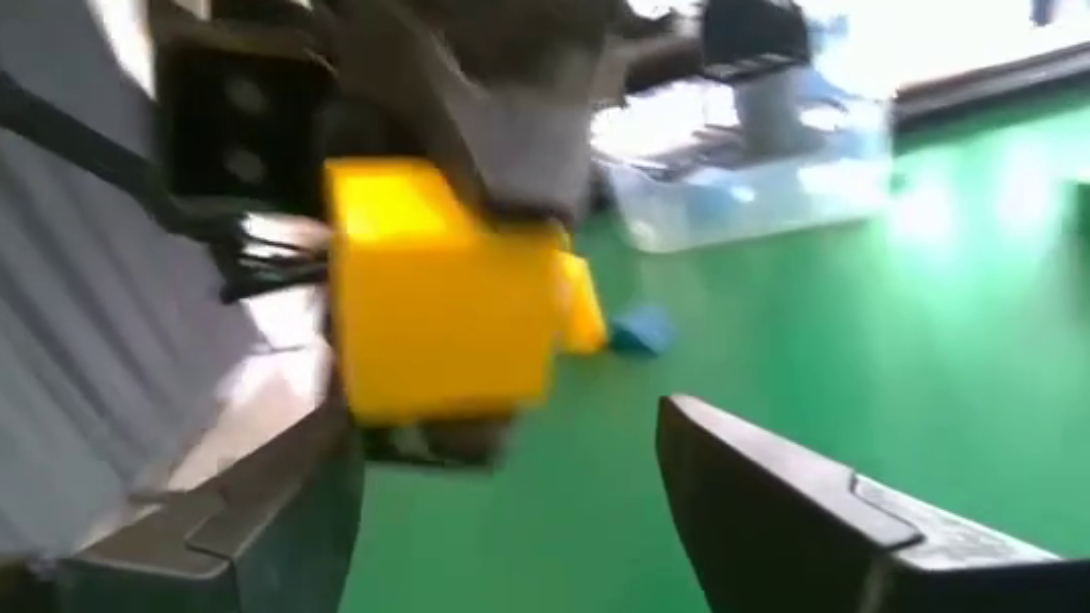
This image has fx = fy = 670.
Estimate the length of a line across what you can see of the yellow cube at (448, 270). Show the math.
Real size ≈ 3.6 cm
Opposite edges: (445, 180), (453, 417)
Size in pixels = √((453 − 445)² + (417 − 180)²) = 237 px
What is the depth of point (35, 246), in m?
2.051
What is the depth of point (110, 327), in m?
2.276
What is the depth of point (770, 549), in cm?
7.5
